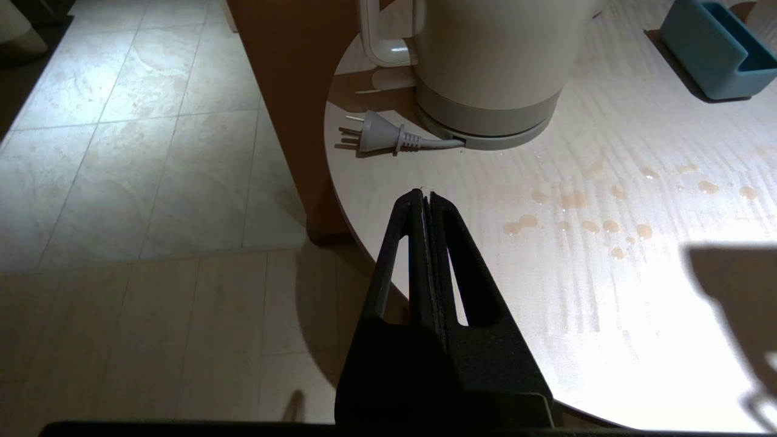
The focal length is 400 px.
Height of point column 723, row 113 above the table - 0.0 cm
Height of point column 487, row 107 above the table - 5.0 cm
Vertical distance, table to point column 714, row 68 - 2.9 cm
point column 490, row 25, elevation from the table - 11.9 cm
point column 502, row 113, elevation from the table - 4.4 cm
